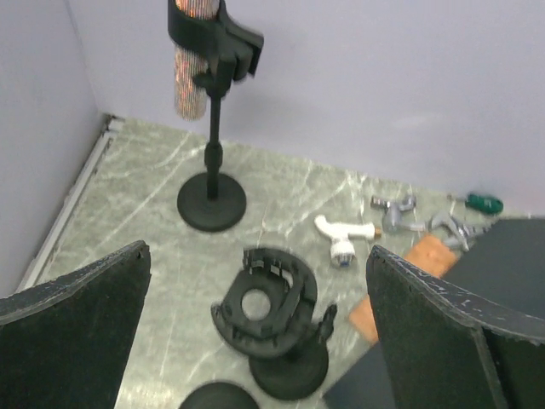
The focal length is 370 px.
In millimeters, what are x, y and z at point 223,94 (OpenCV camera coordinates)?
(-51, -114, 383)

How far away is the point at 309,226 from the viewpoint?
609 mm

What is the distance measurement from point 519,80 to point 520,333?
1.755 ft

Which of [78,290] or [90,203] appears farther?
[90,203]

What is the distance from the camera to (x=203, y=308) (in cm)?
51.7

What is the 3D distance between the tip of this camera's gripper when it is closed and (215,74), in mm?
231

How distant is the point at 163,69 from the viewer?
1.862ft

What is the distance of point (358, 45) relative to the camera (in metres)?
0.480

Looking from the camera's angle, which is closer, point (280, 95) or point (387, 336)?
point (387, 336)

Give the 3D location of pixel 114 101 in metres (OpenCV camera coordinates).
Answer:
(-0.277, -0.180, 0.644)

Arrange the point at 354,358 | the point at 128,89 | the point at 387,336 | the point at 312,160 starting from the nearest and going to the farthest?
1. the point at 387,336
2. the point at 354,358
3. the point at 128,89
4. the point at 312,160

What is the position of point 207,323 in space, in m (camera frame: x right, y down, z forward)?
(-0.090, 0.165, 0.508)

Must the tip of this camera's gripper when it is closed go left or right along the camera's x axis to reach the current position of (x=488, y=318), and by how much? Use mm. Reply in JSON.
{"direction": "right", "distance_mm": 51}

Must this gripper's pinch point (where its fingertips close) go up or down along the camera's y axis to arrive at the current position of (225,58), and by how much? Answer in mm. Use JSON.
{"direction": "up", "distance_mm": 143}

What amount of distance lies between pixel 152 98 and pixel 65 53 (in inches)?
5.47

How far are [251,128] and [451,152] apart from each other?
0.337 metres

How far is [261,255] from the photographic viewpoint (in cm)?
35.3

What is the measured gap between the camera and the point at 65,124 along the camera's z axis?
22.25 inches

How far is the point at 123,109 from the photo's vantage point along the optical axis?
65.6 centimetres

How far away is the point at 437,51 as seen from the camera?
46.6 centimetres

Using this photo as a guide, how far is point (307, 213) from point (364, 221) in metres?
0.101

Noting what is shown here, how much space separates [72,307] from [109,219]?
0.509 m

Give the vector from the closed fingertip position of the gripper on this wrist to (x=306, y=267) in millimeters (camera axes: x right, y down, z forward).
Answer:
(39, 44, 214)

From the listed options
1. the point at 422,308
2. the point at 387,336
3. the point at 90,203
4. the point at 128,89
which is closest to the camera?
the point at 422,308

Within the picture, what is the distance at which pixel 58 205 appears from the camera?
1.918 feet

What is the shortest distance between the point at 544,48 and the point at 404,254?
13.28 inches

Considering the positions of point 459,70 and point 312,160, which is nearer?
point 459,70
